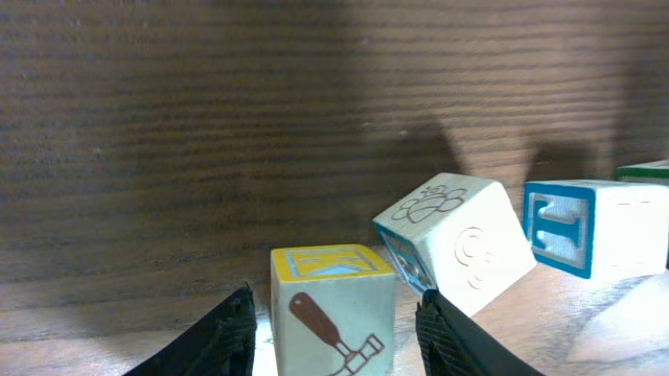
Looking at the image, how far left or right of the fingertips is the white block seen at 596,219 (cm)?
Something like 8 centimeters to the right.

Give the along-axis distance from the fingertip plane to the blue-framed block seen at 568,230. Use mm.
26 millimeters in the pointing direction.

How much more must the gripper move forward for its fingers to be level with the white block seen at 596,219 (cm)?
Approximately 2 centimeters.

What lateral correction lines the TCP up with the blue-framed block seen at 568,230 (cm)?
Roughly 8 centimeters to the right.

